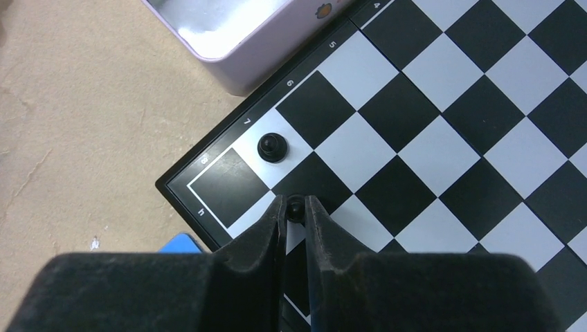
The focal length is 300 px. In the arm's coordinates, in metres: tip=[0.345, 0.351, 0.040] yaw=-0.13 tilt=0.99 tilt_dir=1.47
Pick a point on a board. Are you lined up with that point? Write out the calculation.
Board: at (424, 105)
Where the gripper would land if it went straight down: (296, 201)
Gap right in the picture ≈ 0.069 m
Gap up in the picture ≈ 0.050 m
Picture right, in the arm's axes = (cos(yaw), sin(yaw)) = (cos(-0.13), sin(-0.13)) = (0.992, -0.130)
Picture up, in the arm's axes = (-sin(yaw), cos(yaw)) = (0.130, 0.992)
Move = gap right · picture right + gap up · picture up = 0.069 · (0.992, -0.130) + 0.050 · (0.130, 0.992) = (0.075, 0.041) m
Target = tip + move = (0.345, 0.351) + (0.075, 0.041) = (0.420, 0.392) m
Length of the move = √(0.075² + 0.041²) = 0.085 m
Lined up (within 0.02 m)? 0.085 ≥ 0.02, so no
